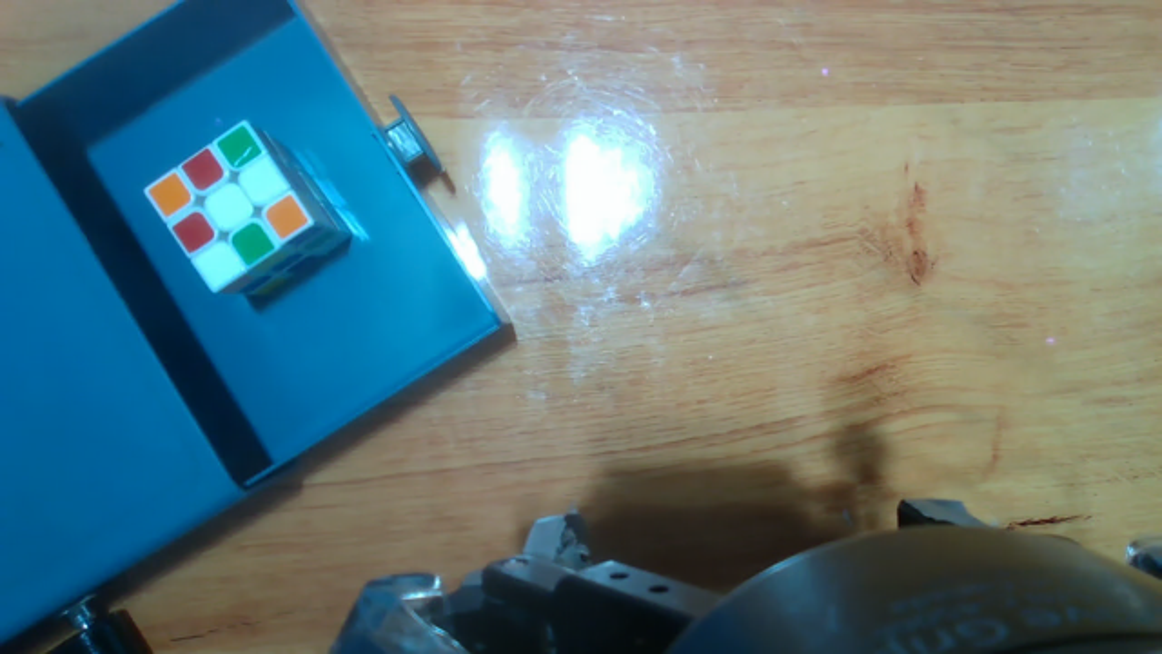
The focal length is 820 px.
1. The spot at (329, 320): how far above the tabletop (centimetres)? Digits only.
0.0
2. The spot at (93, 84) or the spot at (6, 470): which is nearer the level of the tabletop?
spot at (93, 84)
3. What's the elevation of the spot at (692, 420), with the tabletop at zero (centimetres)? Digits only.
0.0
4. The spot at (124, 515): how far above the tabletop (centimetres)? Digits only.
6.8
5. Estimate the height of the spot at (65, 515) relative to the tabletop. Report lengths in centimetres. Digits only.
6.7
